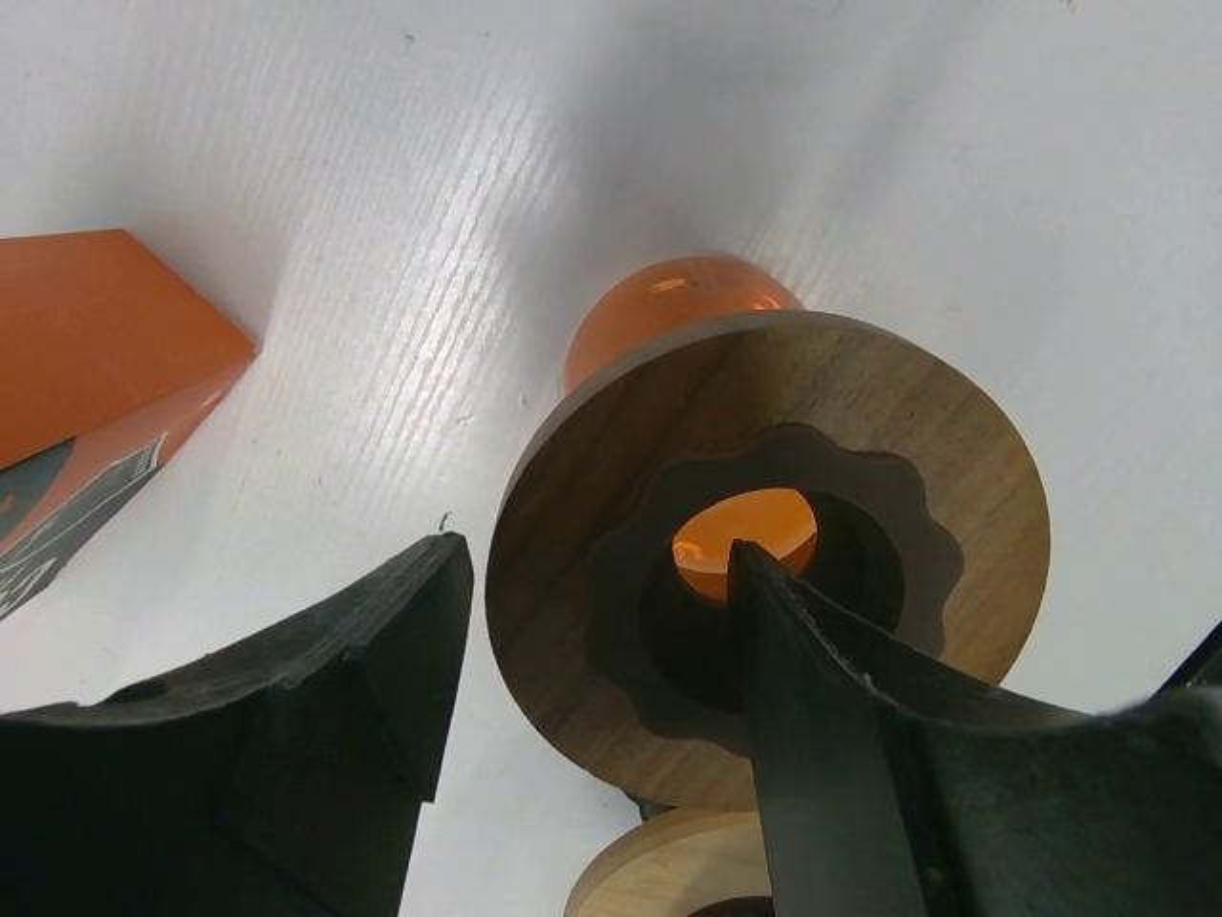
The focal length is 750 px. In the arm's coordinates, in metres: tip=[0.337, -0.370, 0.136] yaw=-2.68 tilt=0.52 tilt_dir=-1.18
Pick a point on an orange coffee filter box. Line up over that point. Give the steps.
Orange coffee filter box: at (117, 362)
Going straight down, the gripper lands at: (596, 546)
Gap right in the picture ≈ -0.122 m
Gap up in the picture ≈ 0.026 m
Picture right, in the arm's axes = (cos(yaw), sin(yaw)) = (cos(-2.68), sin(-2.68)) = (-0.895, -0.445)
Picture up, in the arm's axes = (-sin(yaw), cos(yaw)) = (0.445, -0.895)
Move = gap right × picture right + gap up × picture up = -0.122 × (-0.895, -0.445) + 0.026 × (0.445, -0.895) = (0.121, 0.031) m
New position = tip + move = (0.337, -0.370) + (0.121, 0.031) = (0.458, -0.339) m
Distance to move = √(0.121² + 0.031²) = 0.125 m
Lined up before moving (within 0.02 m)? 0.125 ≥ 0.02, so no
